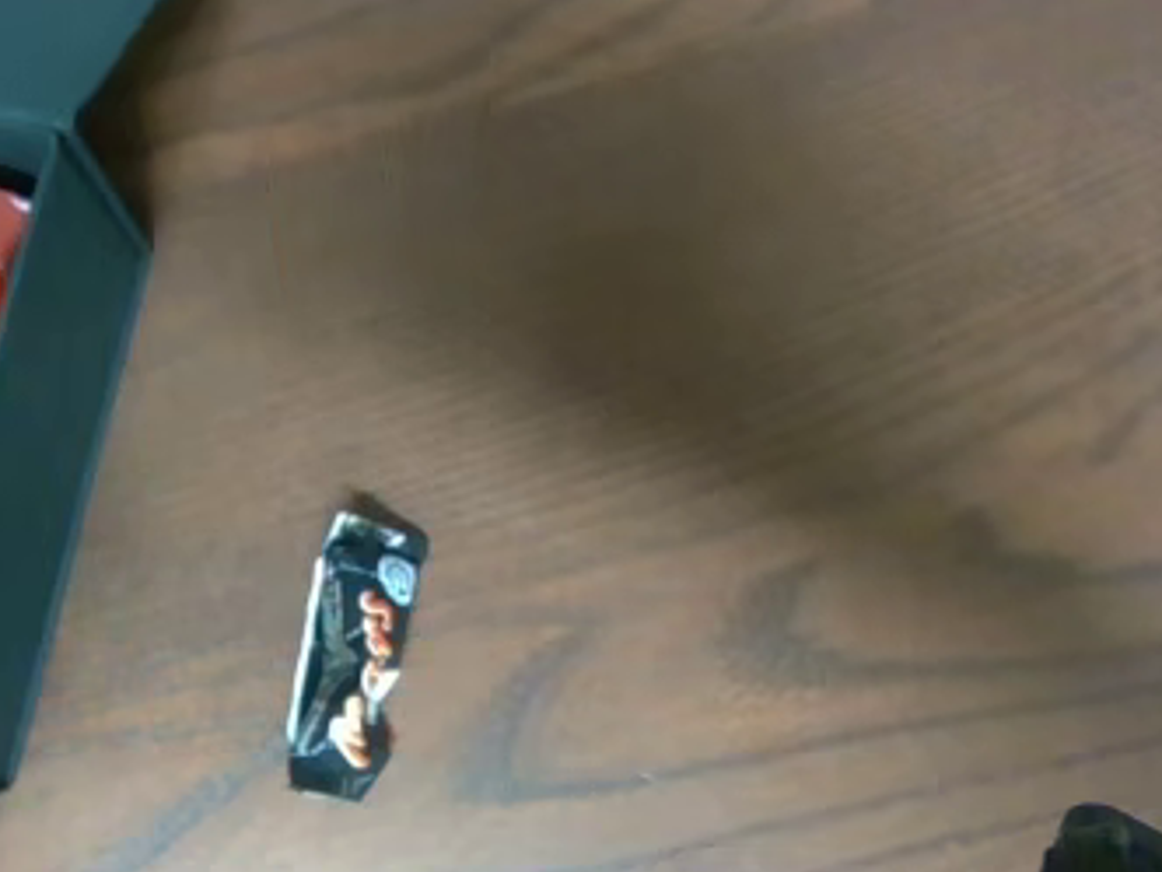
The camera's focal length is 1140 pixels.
Query: The small dark candy wrapper — how wide is it in reality? I need it in centimeters. No need to be exact. Format: JSON
Result: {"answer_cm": 3}
Query: the depth at the small dark candy wrapper? I need it in centimeters. No need to be exact. Format: JSON
Result: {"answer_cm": 35}
Query: If you measured the small dark candy wrapper with a tape, what would you get along its longest side? I need it in centimeters. No need to be exact. Format: JSON
Result: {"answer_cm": 8}
